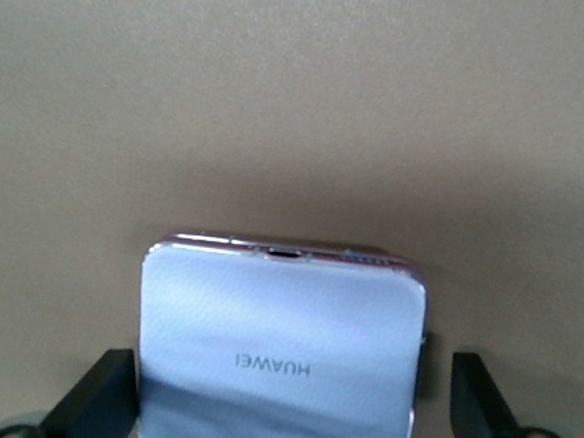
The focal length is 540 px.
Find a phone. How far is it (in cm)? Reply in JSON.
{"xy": [281, 345], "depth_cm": 13.5}
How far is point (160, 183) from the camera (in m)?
0.149
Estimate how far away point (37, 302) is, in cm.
15.6
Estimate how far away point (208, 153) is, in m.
0.147
